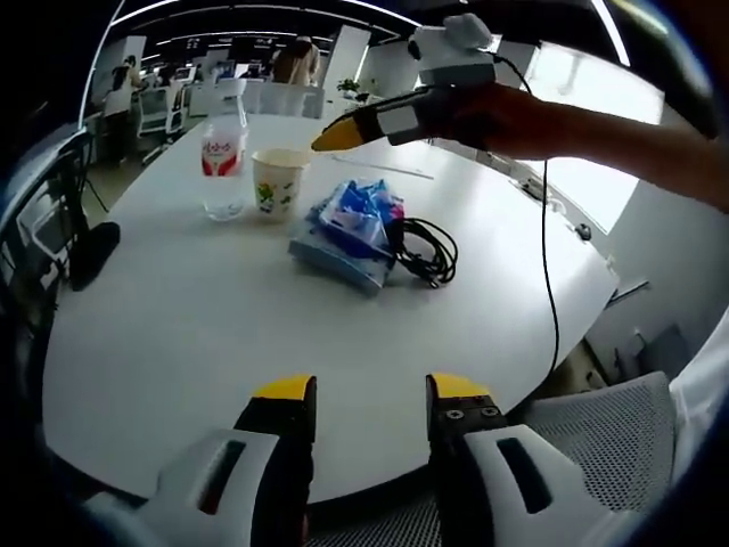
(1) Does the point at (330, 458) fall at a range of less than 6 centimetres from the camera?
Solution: No.
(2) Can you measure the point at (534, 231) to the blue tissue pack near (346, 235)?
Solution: About 68 centimetres, straight-line.
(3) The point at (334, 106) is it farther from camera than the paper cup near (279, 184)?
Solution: Yes.
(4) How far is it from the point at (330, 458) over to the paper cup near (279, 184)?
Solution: About 27 centimetres, straight-line.
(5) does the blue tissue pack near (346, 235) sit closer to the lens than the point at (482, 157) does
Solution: Yes.
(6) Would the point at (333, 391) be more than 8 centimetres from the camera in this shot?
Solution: Yes.
